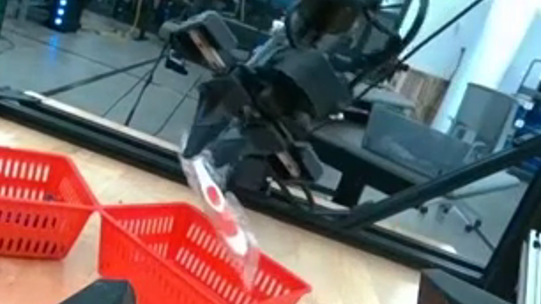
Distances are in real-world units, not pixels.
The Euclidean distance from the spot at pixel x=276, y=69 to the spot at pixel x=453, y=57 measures 3.848 metres.
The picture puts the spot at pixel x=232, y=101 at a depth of 0.490 metres.
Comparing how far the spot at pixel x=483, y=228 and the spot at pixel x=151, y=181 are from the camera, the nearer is the spot at pixel x=151, y=181.
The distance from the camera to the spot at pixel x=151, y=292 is 0.410 metres.
